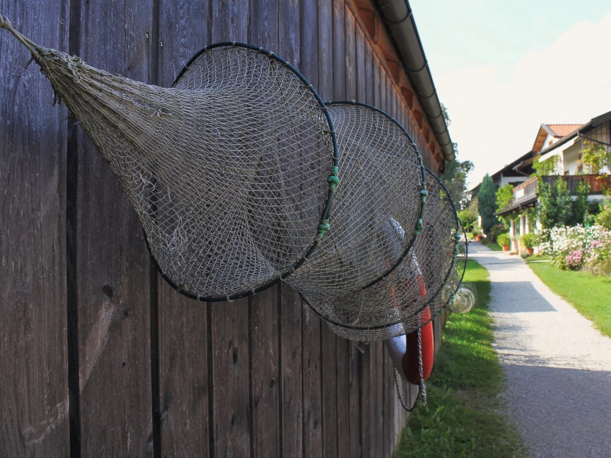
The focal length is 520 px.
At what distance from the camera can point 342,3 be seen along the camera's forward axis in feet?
9.08

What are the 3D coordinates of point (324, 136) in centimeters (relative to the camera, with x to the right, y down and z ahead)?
(4, -21, 115)

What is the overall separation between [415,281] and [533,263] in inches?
1004

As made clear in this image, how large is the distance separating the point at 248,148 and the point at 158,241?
29 cm

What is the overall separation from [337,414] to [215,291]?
5.30ft

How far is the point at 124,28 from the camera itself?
1140 mm

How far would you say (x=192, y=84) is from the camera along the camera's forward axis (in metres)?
1.21

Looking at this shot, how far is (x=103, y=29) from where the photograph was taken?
1.07 meters

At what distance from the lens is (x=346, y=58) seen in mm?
2758

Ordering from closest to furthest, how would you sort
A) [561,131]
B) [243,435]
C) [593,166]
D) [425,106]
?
[243,435]
[425,106]
[593,166]
[561,131]

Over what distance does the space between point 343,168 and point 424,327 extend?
4.65ft

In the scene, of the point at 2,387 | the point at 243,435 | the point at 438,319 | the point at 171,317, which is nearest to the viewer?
the point at 2,387

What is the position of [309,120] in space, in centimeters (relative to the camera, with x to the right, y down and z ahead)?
(1, -24, 116)

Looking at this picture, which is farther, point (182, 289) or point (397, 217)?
point (397, 217)

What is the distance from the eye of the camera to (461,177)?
5073 centimetres

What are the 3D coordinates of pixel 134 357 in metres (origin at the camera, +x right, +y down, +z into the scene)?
(-0.38, 0.28, 1.14)

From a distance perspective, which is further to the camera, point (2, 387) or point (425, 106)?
point (425, 106)

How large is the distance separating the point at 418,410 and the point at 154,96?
5.18 m

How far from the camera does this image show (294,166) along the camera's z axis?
142 centimetres

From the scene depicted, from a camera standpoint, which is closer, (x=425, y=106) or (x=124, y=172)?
(x=124, y=172)

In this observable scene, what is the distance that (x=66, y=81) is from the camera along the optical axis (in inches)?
30.7

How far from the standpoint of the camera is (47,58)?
0.74 m

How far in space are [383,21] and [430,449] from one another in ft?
11.7
